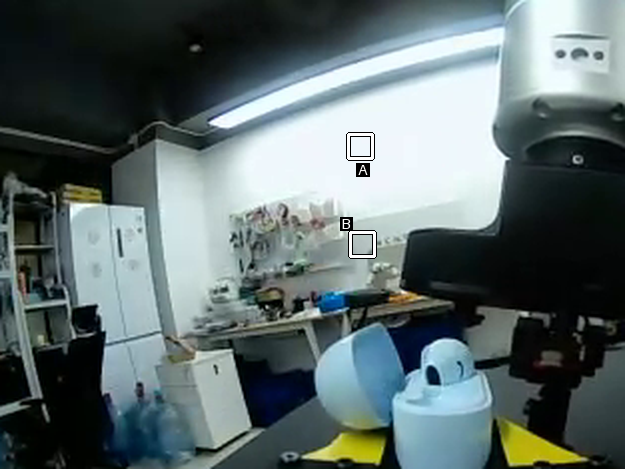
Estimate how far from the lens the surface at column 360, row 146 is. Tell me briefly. 3.44 m or so.
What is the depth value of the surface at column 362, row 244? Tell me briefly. Roughly 3.33 m.
